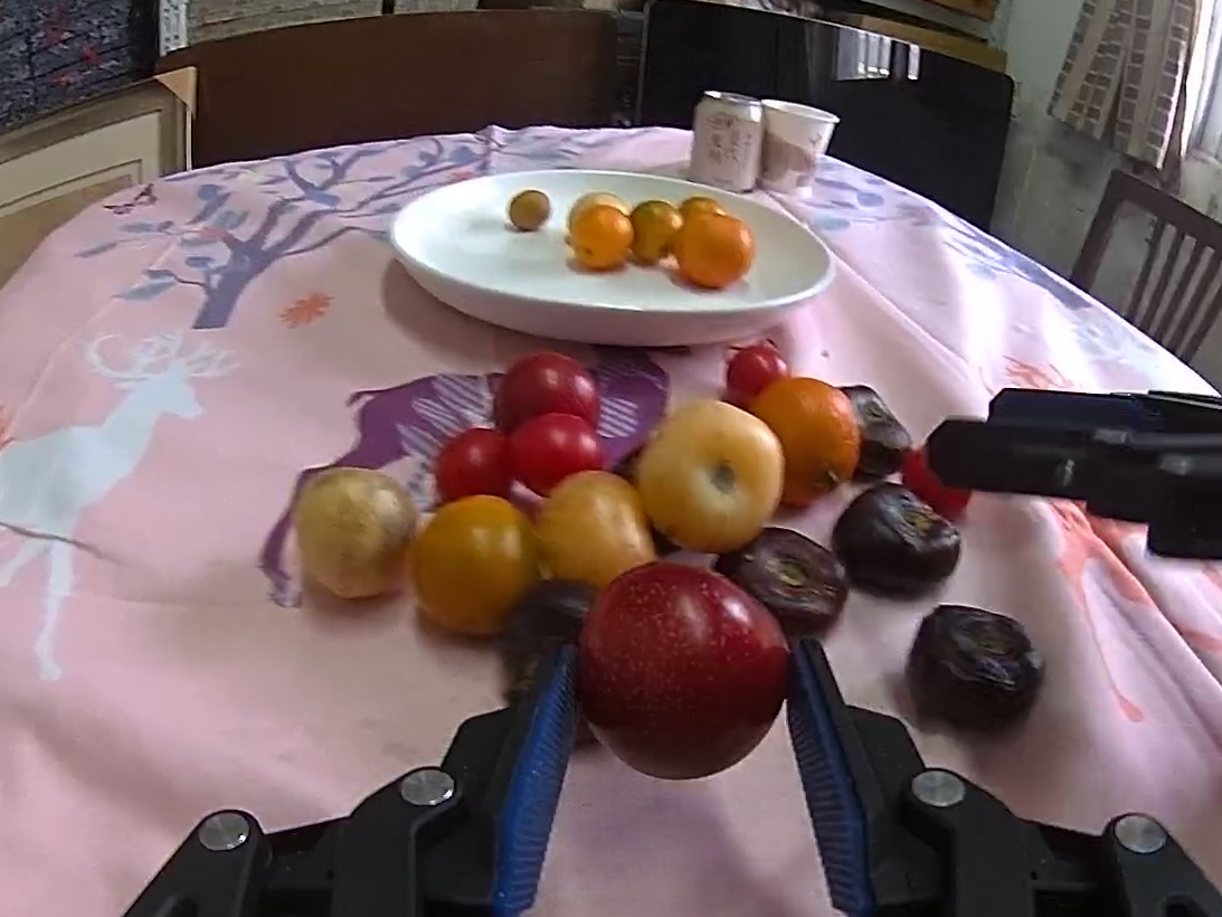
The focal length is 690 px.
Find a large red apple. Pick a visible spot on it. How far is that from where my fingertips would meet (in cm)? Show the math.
Where the fingertips would meet: pixel (679, 669), depth ≈ 13.1 cm
Large red apple: pixel (680, 659), depth ≈ 10.7 cm
Ahead = object depth - fingertip depth = 10.7 - 13.1 = -2.4 cm
Right of the fingertips ≈ 0.0 cm
Down from the fingertips ≈ -0.8 cm
Total distance = sqrt(ahead^2 + right^2 + down^2) = sqrt((-2.4)^2 + 0.0^2 + (-0.8)^2) = 2.5 cm
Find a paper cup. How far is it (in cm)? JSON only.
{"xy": [798, 133], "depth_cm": 57.3}
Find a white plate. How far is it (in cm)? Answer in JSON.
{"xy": [456, 239], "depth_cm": 39.1}
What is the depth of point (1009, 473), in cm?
15.5
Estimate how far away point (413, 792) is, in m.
0.074
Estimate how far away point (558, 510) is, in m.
0.187
